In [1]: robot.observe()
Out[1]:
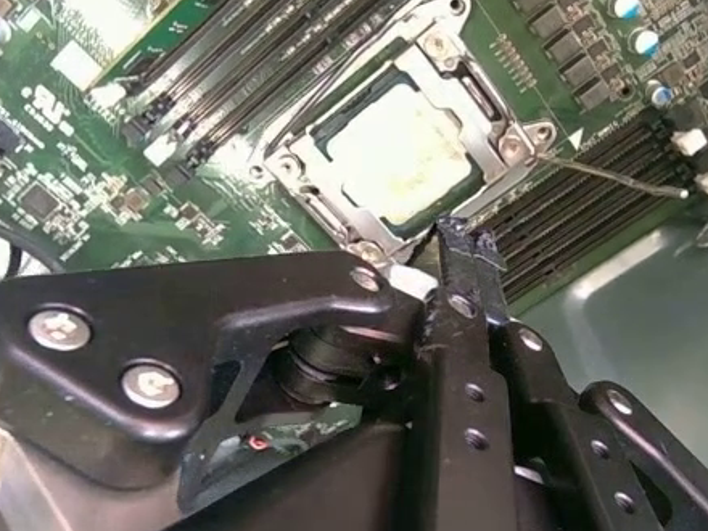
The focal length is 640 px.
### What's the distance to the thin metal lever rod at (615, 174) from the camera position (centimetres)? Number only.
24.1

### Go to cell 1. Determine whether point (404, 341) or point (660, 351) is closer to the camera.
point (404, 341)

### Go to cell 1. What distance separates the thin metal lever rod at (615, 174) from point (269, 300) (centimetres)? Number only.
18.9

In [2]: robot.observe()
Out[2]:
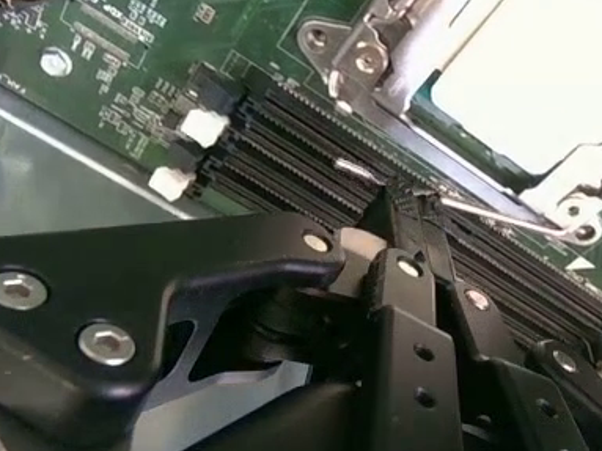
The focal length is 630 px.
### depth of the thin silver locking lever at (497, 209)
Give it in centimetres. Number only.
17.5

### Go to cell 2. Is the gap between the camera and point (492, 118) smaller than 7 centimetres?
No

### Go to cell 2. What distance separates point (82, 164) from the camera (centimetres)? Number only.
18.0

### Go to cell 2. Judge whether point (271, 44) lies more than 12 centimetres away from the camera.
Yes

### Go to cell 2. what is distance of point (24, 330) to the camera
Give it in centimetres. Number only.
6.9

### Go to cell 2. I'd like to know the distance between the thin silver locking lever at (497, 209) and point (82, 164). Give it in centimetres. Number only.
11.7

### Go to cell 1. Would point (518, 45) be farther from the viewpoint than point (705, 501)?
Yes

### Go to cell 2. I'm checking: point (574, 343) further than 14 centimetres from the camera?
Yes

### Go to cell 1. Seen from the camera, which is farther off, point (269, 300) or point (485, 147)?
point (485, 147)

